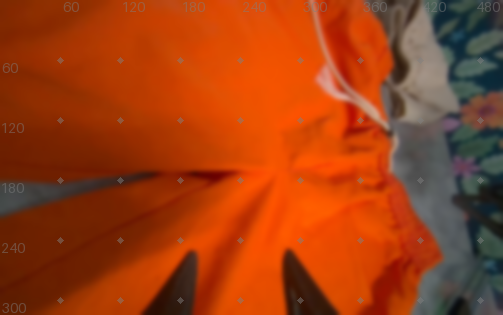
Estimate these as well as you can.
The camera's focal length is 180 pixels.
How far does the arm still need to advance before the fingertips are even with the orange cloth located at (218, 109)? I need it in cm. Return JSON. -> {"result_cm": 10.8}
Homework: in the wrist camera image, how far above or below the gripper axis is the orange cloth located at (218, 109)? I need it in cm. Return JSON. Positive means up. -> {"up_cm": 5.2}
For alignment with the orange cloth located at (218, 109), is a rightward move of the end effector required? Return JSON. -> {"result": false}
